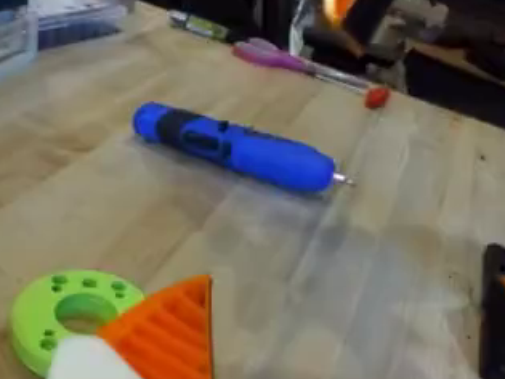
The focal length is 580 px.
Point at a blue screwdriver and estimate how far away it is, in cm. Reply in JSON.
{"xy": [234, 146], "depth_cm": 56.2}
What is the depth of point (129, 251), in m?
0.453
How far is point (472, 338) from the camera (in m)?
0.463
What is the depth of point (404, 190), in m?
0.646
